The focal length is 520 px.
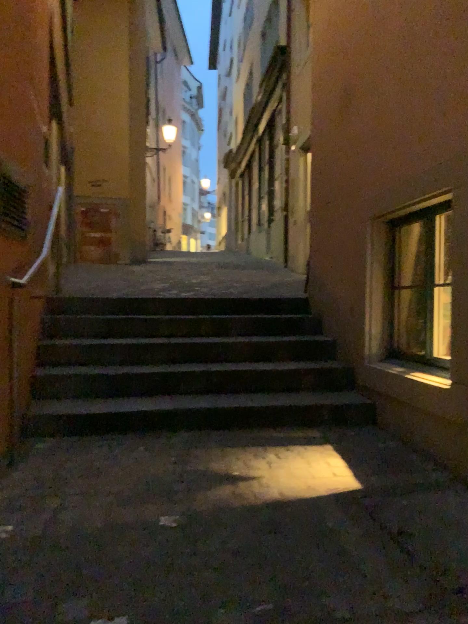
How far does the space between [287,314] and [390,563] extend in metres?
2.79

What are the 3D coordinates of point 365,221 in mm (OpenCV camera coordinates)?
(854, -537, 3344)

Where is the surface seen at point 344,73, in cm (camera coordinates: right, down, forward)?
(78, -163, 365)

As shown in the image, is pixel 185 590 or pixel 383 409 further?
pixel 383 409

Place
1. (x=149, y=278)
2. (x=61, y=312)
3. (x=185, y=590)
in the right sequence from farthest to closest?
1. (x=149, y=278)
2. (x=61, y=312)
3. (x=185, y=590)

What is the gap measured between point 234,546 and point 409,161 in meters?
2.07

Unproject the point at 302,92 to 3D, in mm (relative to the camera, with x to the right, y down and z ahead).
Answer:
(616, -1892, 4625)

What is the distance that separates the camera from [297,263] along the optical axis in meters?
4.93

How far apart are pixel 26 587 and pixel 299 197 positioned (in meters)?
3.87

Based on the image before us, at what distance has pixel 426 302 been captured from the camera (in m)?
2.85

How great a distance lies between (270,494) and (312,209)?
270 cm

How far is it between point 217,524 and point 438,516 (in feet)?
2.81

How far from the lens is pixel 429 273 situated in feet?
9.25

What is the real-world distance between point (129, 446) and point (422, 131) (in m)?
2.22

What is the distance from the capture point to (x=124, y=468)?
245 cm

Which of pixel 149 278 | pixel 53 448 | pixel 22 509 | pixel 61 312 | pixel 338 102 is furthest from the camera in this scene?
pixel 149 278

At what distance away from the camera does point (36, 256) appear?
9.66 feet

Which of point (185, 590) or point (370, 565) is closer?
point (185, 590)

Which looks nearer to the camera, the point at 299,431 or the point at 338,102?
the point at 299,431

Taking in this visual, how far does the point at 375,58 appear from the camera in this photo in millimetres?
3145

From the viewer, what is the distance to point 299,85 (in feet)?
15.4

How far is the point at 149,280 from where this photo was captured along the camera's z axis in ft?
16.1

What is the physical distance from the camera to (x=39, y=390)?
3229 millimetres
